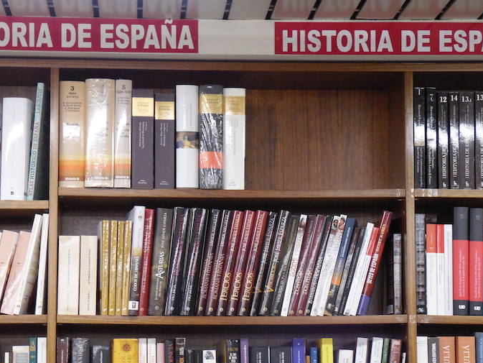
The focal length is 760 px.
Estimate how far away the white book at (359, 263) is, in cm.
236.7
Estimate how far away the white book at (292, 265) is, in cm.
234.2
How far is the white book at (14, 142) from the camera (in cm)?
232.6
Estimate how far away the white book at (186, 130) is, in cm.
233.6
